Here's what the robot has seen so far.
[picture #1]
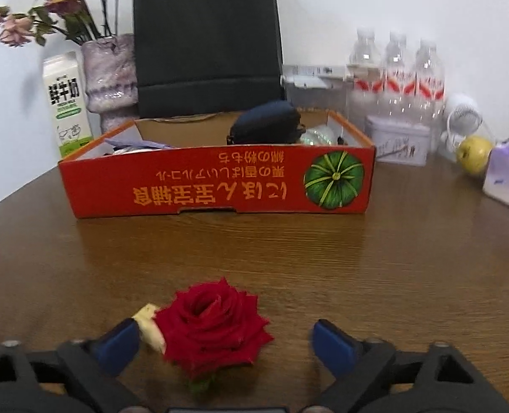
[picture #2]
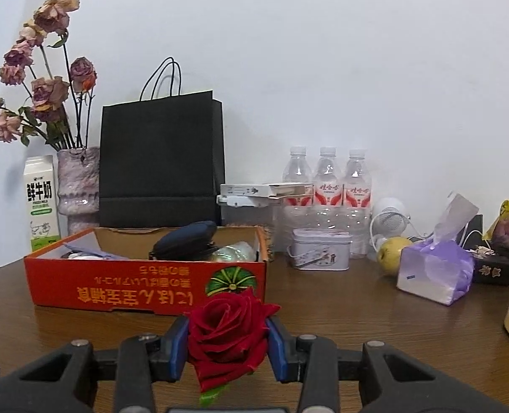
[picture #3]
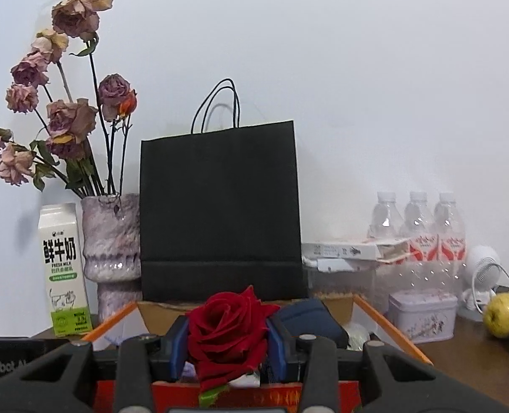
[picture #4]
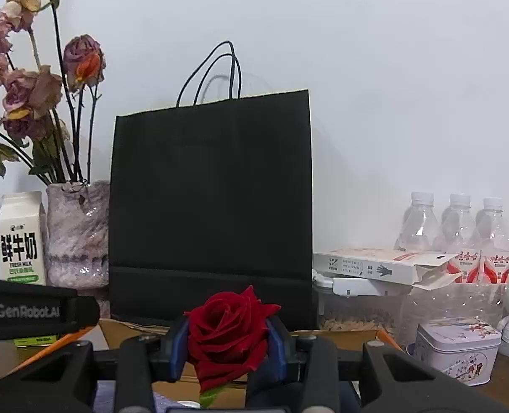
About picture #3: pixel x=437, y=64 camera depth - 51.4 centimeters
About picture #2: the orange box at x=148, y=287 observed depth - 34.0 centimeters
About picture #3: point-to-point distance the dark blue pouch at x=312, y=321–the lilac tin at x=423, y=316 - 23.9 centimeters
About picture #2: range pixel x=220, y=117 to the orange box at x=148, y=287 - 39.6 centimeters
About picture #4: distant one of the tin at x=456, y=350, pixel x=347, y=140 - Pixel x=347, y=140
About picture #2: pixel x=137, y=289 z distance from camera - 34.0 centimeters
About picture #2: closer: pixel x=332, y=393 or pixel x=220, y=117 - Pixel x=332, y=393
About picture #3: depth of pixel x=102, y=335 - 29.9 centimeters
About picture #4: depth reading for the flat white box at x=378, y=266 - 29.6 centimeters
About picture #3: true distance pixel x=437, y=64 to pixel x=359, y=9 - 19.3 centimeters
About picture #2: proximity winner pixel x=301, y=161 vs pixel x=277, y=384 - Pixel x=277, y=384
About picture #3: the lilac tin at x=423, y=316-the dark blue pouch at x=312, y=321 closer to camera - The dark blue pouch
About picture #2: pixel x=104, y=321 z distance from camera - 31.9 centimeters
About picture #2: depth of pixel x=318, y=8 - 61.6 centimeters
